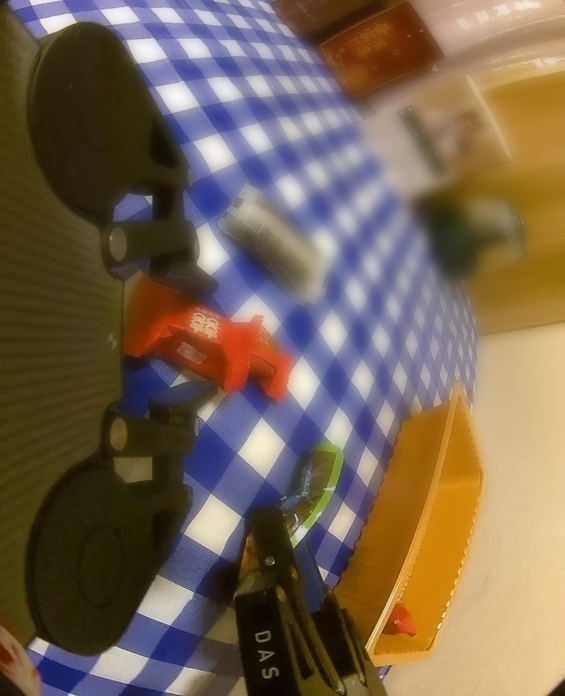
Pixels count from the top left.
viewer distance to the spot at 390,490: 26 cm
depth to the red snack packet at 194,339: 14 cm
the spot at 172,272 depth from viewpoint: 10 cm
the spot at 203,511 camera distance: 15 cm
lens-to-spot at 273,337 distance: 19 cm
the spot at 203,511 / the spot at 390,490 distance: 18 cm
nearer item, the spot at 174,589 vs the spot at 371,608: the spot at 174,589
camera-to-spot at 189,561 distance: 14 cm
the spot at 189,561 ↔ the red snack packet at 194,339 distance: 12 cm
